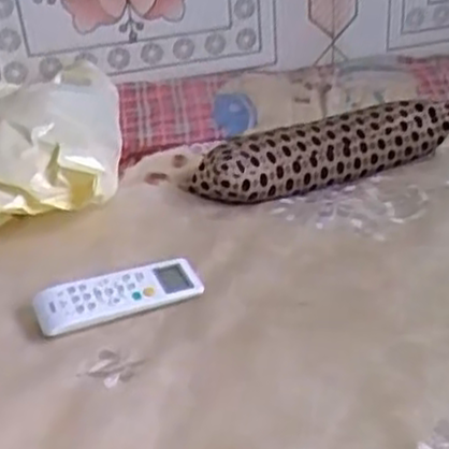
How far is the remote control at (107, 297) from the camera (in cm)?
67.1
